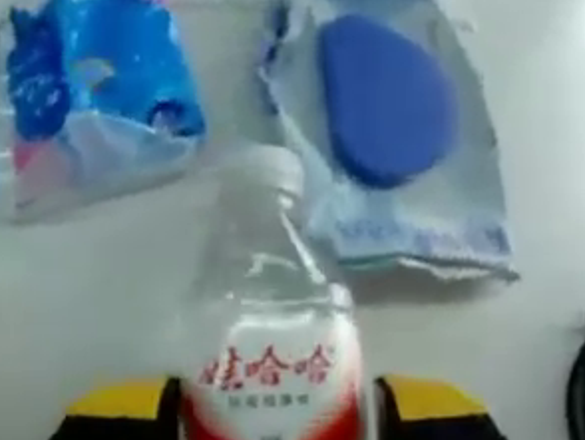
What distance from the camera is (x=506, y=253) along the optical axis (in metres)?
0.180

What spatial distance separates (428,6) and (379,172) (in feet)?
0.458

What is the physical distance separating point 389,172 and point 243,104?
7.9 centimetres

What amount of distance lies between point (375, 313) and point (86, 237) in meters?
0.124

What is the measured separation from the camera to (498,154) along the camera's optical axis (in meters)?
0.209

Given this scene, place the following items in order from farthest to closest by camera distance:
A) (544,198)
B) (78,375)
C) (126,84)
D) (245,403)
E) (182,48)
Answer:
(544,198), (182,48), (126,84), (78,375), (245,403)

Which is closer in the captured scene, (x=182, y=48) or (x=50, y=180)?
(x=50, y=180)

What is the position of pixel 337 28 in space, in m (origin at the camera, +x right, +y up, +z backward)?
(0.026, 0.109, -0.224)

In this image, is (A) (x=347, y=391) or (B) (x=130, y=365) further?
(B) (x=130, y=365)

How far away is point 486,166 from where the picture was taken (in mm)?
209

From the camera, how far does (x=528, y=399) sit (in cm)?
16.7

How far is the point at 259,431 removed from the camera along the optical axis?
9.2cm

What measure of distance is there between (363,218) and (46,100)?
0.154 meters

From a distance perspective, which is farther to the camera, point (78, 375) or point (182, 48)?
point (182, 48)

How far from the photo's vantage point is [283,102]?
0.201m

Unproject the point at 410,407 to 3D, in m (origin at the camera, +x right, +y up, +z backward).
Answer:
(0.028, -0.044, -0.089)

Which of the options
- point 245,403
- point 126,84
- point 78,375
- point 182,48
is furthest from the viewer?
point 182,48

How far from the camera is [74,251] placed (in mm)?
157

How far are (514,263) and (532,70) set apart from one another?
0.177m

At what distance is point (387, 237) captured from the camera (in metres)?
0.177

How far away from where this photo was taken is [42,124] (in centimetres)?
16.4

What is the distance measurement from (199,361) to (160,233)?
0.267ft

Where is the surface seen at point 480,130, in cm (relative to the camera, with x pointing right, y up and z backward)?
(10.5, 4.8, -21.4)
